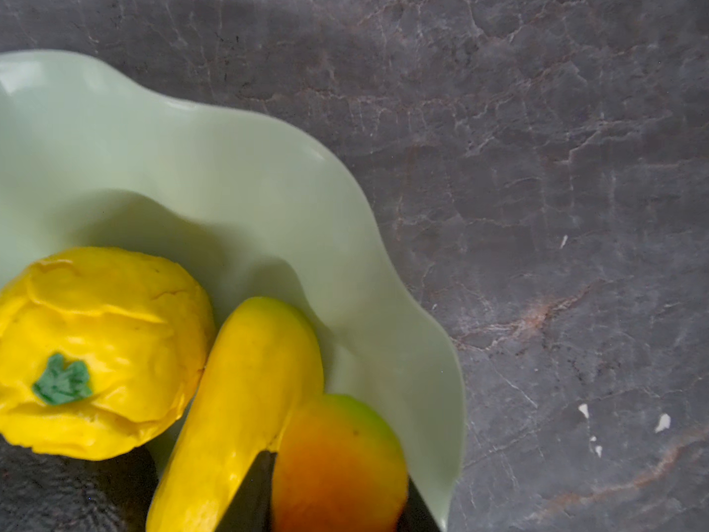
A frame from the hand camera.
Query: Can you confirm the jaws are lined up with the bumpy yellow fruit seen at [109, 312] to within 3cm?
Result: No.
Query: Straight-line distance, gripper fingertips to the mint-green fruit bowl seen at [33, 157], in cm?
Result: 12.6
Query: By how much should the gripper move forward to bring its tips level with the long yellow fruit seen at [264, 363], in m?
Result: 0.027
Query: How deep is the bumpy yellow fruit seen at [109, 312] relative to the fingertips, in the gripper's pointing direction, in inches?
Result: 1.0
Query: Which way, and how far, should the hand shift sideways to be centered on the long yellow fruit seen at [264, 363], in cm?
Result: 2.2 left
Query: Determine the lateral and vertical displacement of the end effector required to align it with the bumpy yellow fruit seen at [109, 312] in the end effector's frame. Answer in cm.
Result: 6.6 left / 3.3 up
